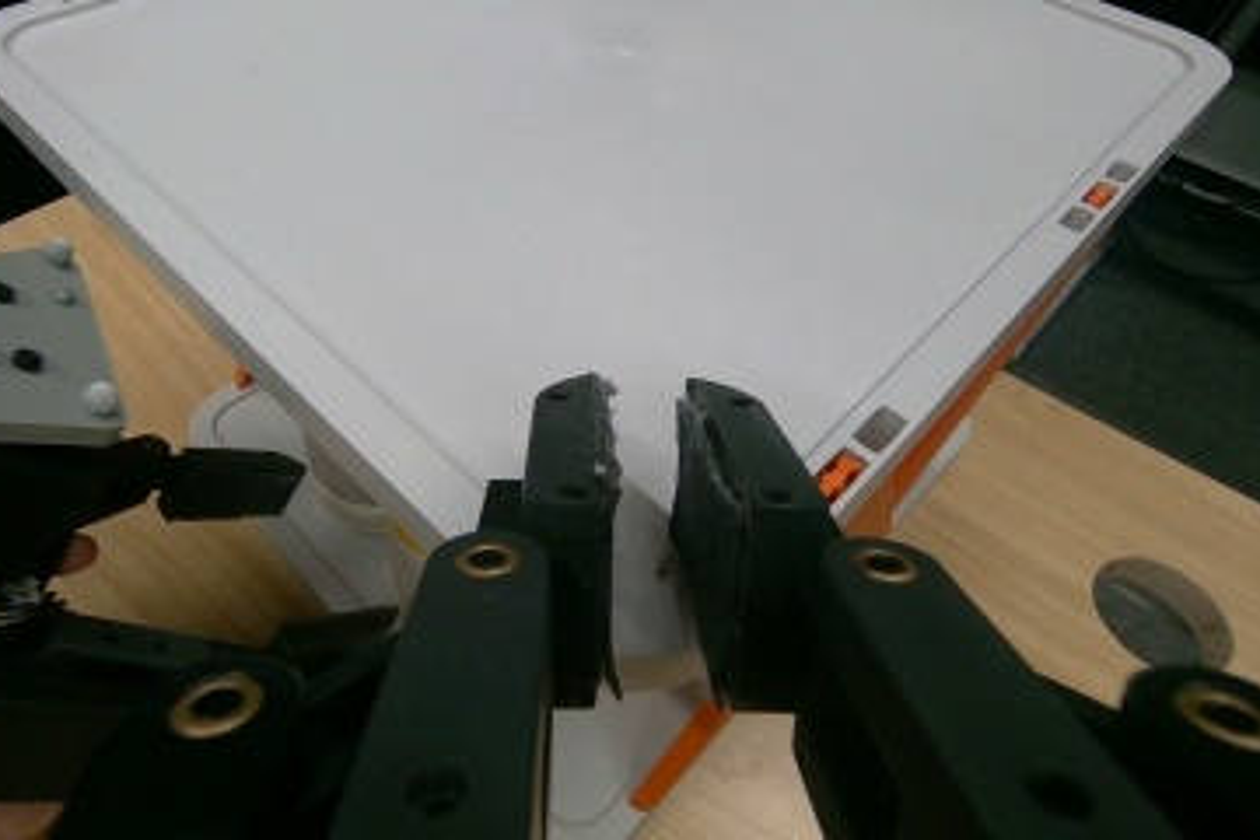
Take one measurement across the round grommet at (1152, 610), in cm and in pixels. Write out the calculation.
Actual span ≈ 5.0 cm
Endpoints: (1095, 607), (1224, 615)
Span in the image = sqrt((1224 - 1095)^2 + (615 - 607)^2) = 129 px
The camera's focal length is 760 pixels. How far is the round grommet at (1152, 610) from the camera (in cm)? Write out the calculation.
Distance = focal length * actual span / span in the image = 760 * 5.0 / 129 = 29.5 cm
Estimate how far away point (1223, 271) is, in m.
1.43
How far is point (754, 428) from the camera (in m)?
0.09
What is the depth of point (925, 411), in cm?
12.3
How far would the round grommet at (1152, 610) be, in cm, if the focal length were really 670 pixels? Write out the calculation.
Distance = focal length * actual span / span in the image = 670 * 5.0 / 129 = 26.0 cm
